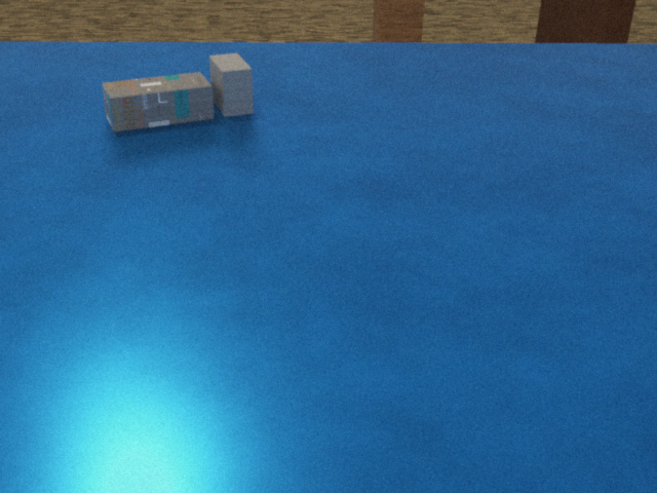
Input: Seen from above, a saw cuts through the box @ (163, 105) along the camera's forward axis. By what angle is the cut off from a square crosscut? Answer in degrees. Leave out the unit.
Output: 23
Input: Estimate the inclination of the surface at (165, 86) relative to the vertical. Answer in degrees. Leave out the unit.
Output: 88
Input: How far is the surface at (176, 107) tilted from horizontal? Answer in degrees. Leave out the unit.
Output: 90
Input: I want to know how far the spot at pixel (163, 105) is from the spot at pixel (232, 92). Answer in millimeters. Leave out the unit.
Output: 59
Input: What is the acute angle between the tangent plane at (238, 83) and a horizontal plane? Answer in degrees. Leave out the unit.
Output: 90
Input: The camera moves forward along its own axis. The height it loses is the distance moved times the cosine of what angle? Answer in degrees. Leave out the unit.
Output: 59
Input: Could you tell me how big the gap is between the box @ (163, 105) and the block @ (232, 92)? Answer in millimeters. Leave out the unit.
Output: 10
